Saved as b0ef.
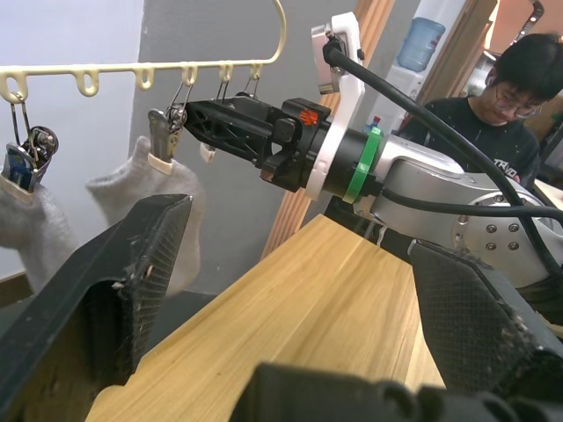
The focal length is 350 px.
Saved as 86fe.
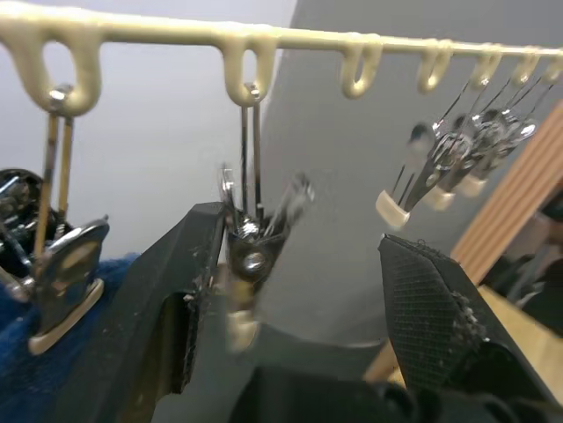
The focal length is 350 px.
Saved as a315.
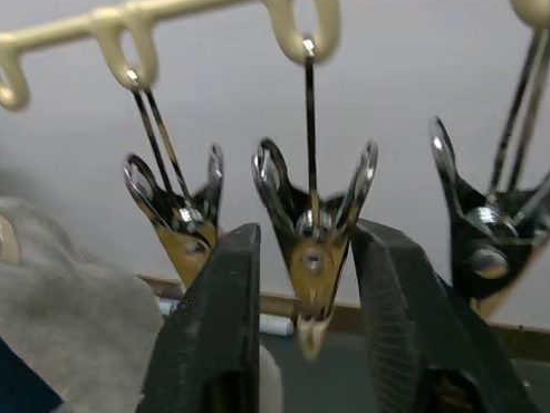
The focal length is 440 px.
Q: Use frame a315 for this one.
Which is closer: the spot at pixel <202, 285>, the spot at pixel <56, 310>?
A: The spot at pixel <202, 285>
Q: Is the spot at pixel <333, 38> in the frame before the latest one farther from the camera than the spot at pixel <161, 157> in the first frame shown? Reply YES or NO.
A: NO
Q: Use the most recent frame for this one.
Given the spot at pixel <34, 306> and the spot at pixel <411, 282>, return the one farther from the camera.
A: The spot at pixel <34, 306>
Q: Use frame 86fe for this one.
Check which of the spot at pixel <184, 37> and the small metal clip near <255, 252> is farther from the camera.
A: The small metal clip near <255, 252>
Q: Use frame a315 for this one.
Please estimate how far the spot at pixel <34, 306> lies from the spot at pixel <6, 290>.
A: Roughly 0.013 m
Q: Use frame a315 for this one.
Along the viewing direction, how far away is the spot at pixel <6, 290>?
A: Roughly 0.173 m
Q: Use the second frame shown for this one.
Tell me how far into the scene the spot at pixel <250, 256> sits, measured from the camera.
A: Roughly 0.106 m
